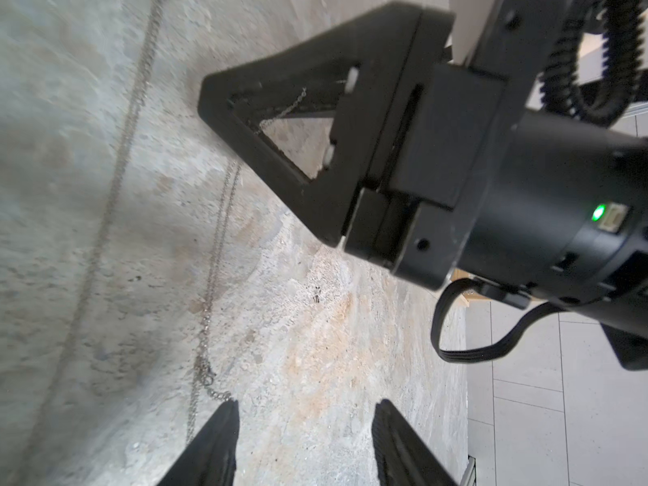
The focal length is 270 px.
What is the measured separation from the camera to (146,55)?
0.341 ft

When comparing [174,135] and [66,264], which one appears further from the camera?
[174,135]

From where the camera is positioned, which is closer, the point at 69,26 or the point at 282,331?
the point at 69,26

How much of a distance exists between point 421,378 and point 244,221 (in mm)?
336

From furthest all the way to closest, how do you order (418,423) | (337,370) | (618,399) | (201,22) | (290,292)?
1. (618,399)
2. (418,423)
3. (337,370)
4. (290,292)
5. (201,22)

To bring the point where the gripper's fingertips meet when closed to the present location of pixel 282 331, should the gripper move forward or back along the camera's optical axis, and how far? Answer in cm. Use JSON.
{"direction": "forward", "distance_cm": 6.4}

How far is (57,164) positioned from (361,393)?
0.778ft

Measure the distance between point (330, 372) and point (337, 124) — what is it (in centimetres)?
16.1

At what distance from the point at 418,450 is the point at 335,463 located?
16.1 cm

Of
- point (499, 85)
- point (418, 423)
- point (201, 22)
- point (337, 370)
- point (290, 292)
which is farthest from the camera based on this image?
point (418, 423)

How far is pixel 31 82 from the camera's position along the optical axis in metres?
0.077

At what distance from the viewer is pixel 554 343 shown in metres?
0.610

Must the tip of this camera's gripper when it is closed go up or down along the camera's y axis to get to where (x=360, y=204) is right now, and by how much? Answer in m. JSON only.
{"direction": "up", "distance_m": 0.066}

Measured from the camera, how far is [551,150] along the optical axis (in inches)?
3.42

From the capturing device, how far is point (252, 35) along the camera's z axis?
0.150 m

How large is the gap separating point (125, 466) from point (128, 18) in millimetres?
152

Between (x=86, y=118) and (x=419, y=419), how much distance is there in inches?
16.33

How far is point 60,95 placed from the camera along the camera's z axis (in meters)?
0.082

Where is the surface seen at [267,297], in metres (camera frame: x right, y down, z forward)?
(-0.032, 0.029, 0.148)

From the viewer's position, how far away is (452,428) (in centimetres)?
49.7

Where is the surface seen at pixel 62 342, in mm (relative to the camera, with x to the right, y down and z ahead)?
(-81, 29, 77)

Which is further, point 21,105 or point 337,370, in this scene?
point 337,370

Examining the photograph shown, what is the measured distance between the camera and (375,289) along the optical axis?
10.31 inches

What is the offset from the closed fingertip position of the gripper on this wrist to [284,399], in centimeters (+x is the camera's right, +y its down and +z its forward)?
(-1.7, 3.1, 6.2)

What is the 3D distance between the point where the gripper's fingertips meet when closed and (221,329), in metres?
0.054

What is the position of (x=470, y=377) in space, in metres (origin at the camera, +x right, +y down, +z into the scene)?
(0.356, 0.309, 0.677)

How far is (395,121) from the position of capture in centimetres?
8.7
